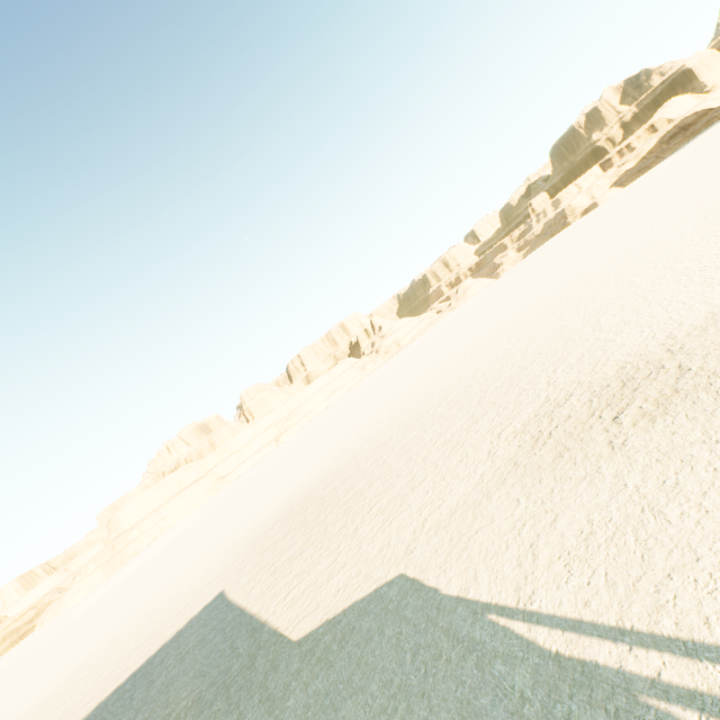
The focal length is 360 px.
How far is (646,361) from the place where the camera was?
369 inches

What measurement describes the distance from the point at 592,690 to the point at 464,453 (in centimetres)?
792

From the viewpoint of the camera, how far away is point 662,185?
136 feet

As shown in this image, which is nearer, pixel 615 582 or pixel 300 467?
pixel 615 582

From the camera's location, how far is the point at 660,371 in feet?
28.0

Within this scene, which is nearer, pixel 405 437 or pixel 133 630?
pixel 405 437

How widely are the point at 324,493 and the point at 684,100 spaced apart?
111m

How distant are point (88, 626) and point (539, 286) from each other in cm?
5341

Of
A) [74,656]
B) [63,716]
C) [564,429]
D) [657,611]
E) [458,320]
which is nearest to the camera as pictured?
[657,611]

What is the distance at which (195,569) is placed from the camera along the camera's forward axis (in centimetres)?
2405

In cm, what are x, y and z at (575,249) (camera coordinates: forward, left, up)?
(4209, -2519, 1296)

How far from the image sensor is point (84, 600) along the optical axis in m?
53.4

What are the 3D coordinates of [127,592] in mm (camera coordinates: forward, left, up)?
(36312, 23433, -23433)

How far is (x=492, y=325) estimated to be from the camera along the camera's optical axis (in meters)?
32.5

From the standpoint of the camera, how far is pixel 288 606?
413 inches

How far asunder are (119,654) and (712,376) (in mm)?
26210

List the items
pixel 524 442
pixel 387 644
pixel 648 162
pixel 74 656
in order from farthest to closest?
pixel 648 162 → pixel 74 656 → pixel 524 442 → pixel 387 644

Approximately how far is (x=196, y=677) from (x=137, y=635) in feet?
40.2

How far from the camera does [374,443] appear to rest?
71.9 feet

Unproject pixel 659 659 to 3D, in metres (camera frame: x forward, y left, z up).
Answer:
(3.83, -3.19, -3.19)

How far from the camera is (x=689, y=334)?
916 centimetres

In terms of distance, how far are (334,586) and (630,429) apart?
8190 mm

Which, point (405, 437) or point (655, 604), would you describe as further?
point (405, 437)
